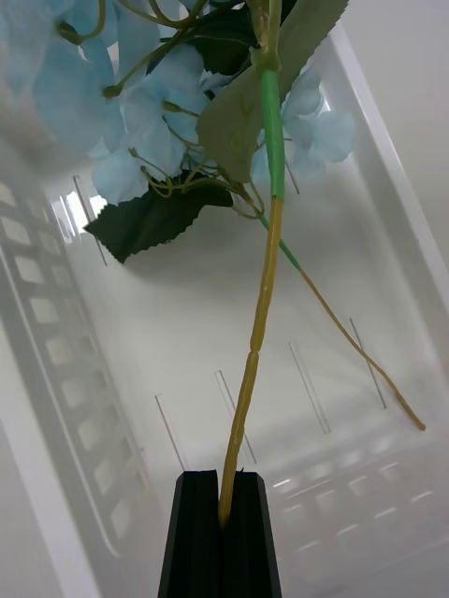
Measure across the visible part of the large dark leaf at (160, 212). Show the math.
True size ≈ 9.8 cm
Edges: (100, 241), (217, 186)
Size in pixels = sqrt((217 - 100)^2 + (241 - 186)^2) = 129 px
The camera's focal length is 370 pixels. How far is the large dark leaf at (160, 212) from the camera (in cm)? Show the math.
Distance from the camera = focal length * true size / size in pixels = 370 * 9.8 / 129 = 28.1 cm
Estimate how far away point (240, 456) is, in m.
0.275
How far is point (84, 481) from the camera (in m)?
0.189
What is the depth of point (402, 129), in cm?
30.1
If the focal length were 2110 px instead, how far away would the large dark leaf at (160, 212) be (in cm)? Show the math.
Distance from the camera = focal length * true size / size in pixels = 2110 * 9.8 / 129 = 160.3 cm
